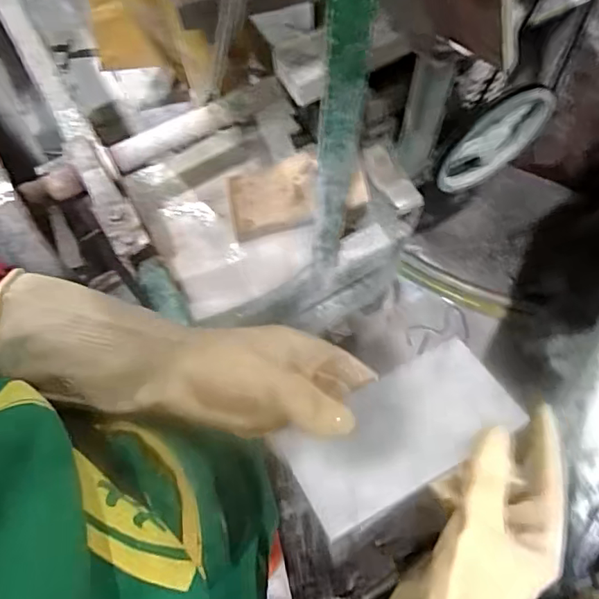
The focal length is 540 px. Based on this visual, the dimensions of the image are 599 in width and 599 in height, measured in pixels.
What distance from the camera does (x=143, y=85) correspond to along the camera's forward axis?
162.3 cm

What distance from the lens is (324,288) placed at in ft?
3.251

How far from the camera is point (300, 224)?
93.4 cm

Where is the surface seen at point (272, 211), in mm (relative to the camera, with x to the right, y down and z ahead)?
(-48, -153, 941)

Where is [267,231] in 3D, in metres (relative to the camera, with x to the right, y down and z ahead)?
(-0.057, -0.120, 0.953)

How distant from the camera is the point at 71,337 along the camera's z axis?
33.4cm

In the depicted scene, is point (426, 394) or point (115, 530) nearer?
point (115, 530)

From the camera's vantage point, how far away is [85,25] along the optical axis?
1617mm

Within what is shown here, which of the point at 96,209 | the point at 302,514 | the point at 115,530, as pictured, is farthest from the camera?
the point at 302,514

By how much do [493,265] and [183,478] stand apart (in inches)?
46.79

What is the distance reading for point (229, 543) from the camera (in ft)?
1.248

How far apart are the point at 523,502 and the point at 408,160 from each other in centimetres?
69.7

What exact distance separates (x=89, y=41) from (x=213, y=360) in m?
1.597

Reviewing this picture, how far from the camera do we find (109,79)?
1562 millimetres

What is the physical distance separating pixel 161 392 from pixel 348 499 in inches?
5.32

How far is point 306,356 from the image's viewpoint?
1.248 ft

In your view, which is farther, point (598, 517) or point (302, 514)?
point (302, 514)

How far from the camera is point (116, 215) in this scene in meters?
0.771

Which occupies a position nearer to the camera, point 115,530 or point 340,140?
point 115,530

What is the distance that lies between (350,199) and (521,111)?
0.945 ft

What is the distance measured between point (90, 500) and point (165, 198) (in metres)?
0.786

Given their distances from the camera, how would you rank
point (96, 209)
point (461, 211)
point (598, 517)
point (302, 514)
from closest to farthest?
point (598, 517)
point (96, 209)
point (302, 514)
point (461, 211)

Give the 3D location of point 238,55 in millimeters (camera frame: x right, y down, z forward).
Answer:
(-100, -396, 878)
